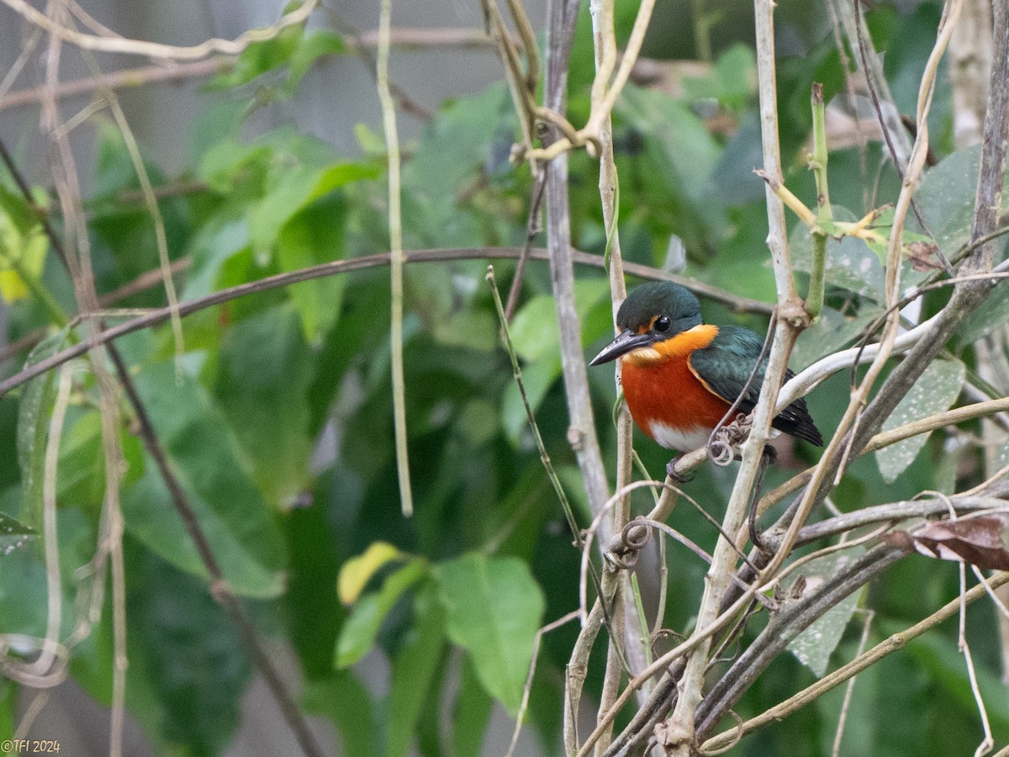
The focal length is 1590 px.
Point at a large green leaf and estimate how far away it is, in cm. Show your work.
Location: (203, 489)
Endpoints: (146, 368), (249, 595)
Span in the image = √((249 − 146)² + (595 − 368)²) = 249 px
True span ≈ 10.9 cm
Depth = focal length × true span ÷ span in the image = 1590 × 10.9 ÷ 249 = 69.6 cm
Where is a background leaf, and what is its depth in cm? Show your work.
Location: (493, 619)
Endpoints: (473, 554), (518, 707)
Span in the image = √((518 − 473)² + (707 − 554)²) = 159 px
True span ≈ 6.7 cm
Depth = focal length × true span ÷ span in the image = 1590 × 6.7 ÷ 159 = 67.0 cm
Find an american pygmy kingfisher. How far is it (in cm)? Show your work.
Location: (688, 368)
Endpoints: (617, 320), (821, 445)
Span in the image = √((821 − 617)² + (445 − 320)²) = 239 px
True span ≈ 9.9 cm
Depth = focal length × true span ÷ span in the image = 1590 × 9.9 ÷ 239 = 65.9 cm
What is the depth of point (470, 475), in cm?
80.4
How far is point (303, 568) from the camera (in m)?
0.83
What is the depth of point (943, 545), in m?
0.42
